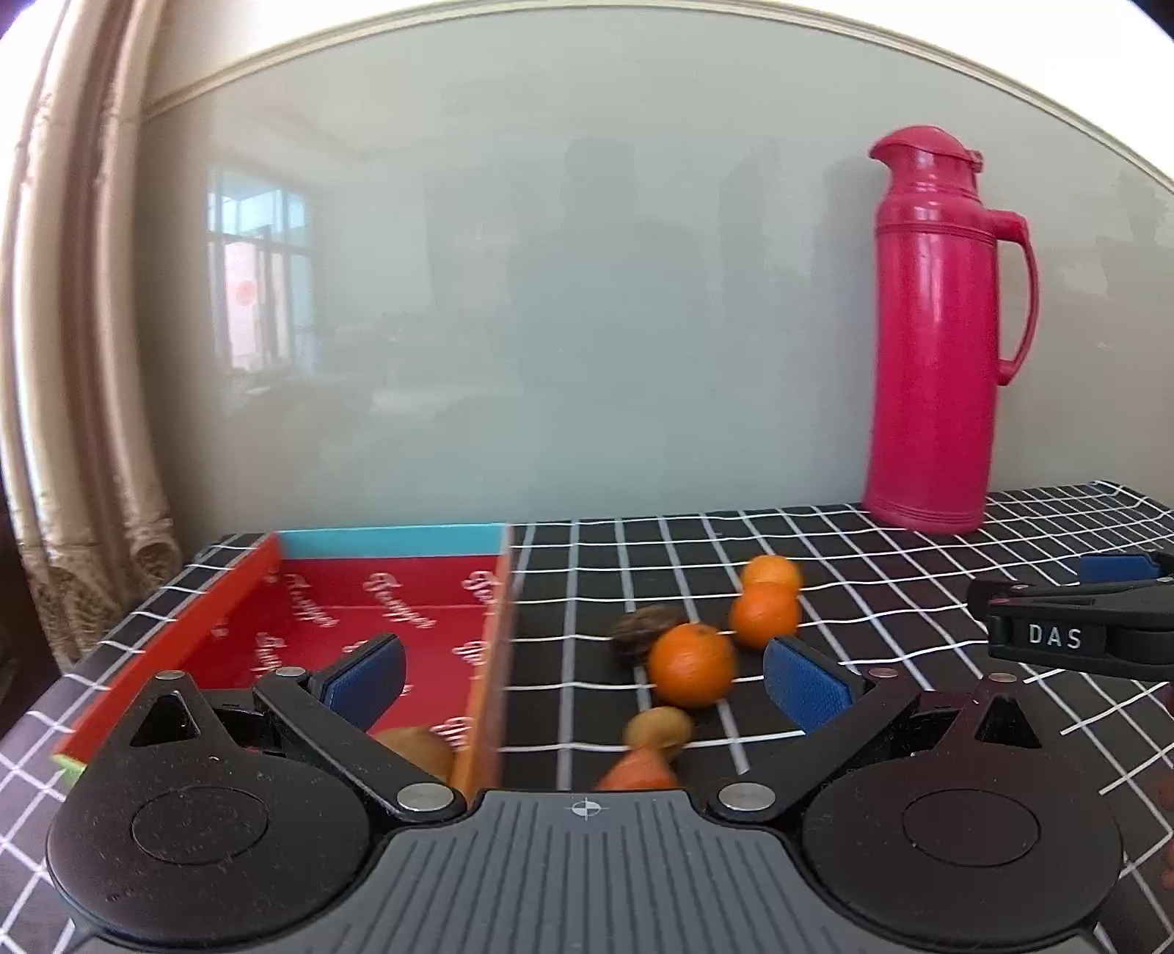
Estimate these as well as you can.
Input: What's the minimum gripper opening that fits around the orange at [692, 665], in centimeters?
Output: Something like 4.3 cm.
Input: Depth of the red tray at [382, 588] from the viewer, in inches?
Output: It's about 13.8 in away.
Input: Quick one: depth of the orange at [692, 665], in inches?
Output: 9.6 in or so.
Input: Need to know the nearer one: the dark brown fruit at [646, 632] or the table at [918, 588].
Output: That would be the dark brown fruit.
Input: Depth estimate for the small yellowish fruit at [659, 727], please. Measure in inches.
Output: About 8.4 in.
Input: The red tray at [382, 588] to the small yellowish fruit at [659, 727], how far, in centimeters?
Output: It comes to 22.0 cm.
